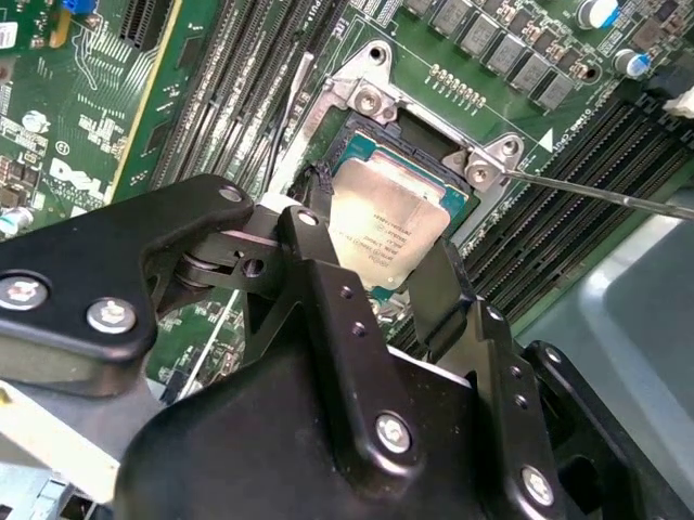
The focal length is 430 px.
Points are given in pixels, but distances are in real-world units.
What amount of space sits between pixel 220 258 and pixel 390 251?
73mm

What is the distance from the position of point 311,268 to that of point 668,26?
0.14m

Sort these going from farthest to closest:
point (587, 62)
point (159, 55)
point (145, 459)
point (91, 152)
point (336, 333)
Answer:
point (91, 152)
point (587, 62)
point (159, 55)
point (336, 333)
point (145, 459)

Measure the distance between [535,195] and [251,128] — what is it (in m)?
0.10

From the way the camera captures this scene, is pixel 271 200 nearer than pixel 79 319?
No

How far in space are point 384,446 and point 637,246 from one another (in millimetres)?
154

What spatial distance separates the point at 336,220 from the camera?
0.15m

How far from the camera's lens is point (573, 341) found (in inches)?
6.67

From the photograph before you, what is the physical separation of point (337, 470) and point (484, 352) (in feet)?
0.18

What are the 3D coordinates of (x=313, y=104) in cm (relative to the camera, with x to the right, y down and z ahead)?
(-1.1, -5.2, 14.6)

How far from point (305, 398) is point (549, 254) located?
134 millimetres

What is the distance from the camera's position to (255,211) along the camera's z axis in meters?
0.12

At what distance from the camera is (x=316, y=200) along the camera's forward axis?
13.2 cm

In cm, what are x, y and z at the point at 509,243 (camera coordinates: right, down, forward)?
(6.5, -0.5, 17.1)

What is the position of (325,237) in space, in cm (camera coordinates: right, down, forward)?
(-0.5, -0.5, 11.1)

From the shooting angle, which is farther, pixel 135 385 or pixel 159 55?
pixel 159 55

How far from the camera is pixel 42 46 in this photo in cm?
12.6

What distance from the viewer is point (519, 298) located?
0.18 m

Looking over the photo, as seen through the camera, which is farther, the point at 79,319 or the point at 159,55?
the point at 159,55

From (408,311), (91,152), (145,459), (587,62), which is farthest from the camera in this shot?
(408,311)

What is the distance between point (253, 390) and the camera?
0.07 m

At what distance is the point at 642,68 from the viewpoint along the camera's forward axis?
129 millimetres

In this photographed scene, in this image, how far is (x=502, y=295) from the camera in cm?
18.1
